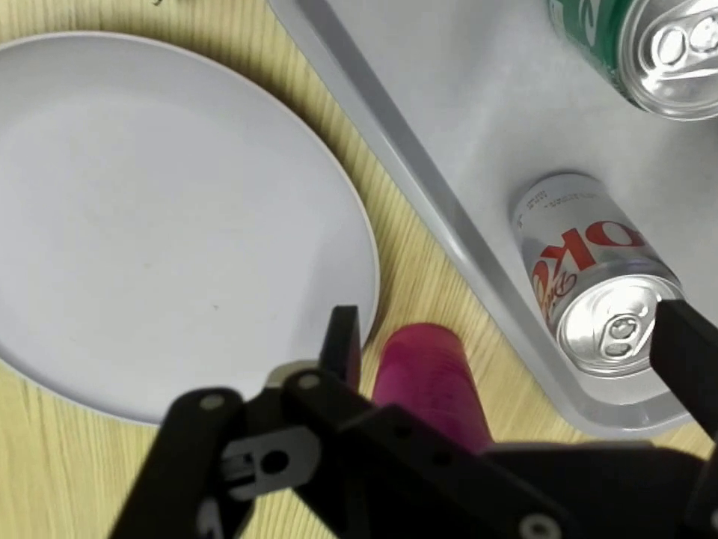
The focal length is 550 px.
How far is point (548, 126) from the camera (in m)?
0.28
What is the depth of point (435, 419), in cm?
26.5
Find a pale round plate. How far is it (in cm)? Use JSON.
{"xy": [147, 242], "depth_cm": 32.4}
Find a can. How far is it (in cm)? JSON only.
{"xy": [603, 279], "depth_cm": 22.3}
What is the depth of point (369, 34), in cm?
26.3
